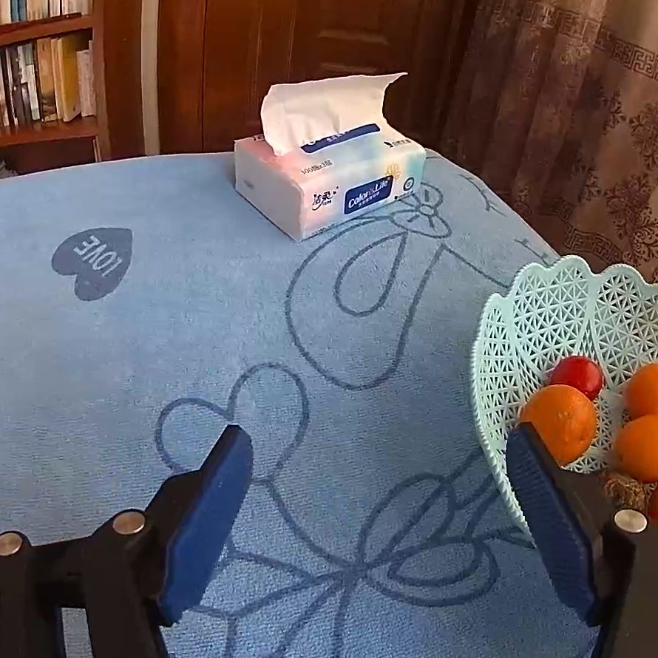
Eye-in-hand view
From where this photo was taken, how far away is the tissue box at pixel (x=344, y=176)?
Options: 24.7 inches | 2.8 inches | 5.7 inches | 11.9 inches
11.9 inches
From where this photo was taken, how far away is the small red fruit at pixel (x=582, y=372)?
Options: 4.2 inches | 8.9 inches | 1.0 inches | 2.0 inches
8.9 inches
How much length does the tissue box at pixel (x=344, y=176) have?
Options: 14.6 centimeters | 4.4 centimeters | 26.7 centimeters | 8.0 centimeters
14.6 centimeters
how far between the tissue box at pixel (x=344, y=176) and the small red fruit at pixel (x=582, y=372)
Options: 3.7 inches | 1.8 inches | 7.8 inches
7.8 inches
